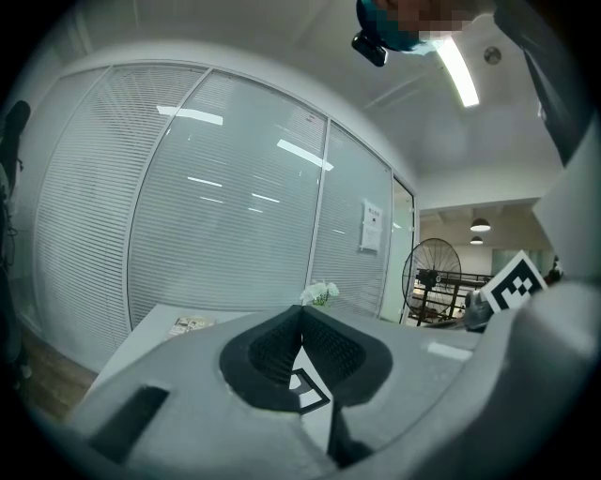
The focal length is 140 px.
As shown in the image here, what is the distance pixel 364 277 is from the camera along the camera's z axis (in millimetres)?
1286

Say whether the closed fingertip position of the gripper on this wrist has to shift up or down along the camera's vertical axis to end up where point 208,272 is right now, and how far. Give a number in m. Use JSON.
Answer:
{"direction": "down", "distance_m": 0.131}

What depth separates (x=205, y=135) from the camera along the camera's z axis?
0.627m

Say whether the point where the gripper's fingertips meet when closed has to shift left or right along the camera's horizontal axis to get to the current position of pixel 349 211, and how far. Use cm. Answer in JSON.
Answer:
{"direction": "right", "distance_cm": 40.8}

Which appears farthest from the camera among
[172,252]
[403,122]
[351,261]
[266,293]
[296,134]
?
[403,122]

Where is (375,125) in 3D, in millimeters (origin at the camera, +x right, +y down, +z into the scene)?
(1001, -1540, 1497)

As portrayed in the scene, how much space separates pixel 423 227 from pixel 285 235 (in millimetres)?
2687

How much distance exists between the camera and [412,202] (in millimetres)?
2091

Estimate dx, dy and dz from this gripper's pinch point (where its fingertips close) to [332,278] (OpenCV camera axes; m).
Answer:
(0.239, 0.270, 0.968)

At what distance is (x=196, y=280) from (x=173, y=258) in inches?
6.72

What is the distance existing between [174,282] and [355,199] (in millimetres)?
1442

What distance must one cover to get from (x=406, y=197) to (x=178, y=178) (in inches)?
108.35

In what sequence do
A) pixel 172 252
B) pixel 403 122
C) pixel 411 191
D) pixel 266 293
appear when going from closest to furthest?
pixel 172 252 → pixel 266 293 → pixel 403 122 → pixel 411 191

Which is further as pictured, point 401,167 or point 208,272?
point 401,167

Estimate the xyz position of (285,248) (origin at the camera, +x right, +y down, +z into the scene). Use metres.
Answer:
(-0.103, 0.069, 0.881)

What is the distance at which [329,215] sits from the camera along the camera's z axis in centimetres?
105.8

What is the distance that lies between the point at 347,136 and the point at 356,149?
15.8 centimetres

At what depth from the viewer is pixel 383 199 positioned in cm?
146.5

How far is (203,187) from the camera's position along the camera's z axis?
0.649 metres

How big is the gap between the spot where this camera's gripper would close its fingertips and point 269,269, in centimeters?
76.3

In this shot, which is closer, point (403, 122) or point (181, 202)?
point (181, 202)

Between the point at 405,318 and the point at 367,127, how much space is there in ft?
9.550

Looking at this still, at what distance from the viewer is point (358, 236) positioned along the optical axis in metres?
1.225

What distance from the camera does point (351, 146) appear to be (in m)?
1.220

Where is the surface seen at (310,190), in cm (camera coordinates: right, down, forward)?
(6.3, -33.6, 97.4)

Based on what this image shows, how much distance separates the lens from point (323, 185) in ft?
3.394

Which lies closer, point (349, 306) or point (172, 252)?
point (172, 252)
